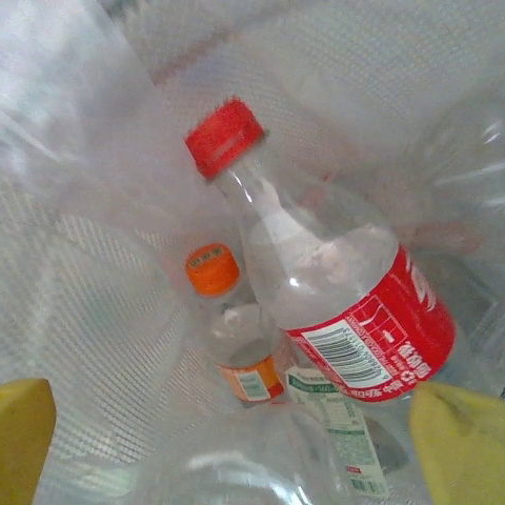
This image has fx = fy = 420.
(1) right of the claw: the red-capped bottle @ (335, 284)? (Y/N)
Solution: Y
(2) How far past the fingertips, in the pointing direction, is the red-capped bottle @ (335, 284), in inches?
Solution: Along the tool axis, the red-capped bottle @ (335, 284) sits beyond the tool tip by 2.2 inches.
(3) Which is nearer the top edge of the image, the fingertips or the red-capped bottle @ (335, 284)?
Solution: The red-capped bottle @ (335, 284) is nearer the top of the image than the fingertips.
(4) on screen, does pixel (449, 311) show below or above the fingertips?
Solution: In the picture, pixel (449, 311) is above the fingertips.
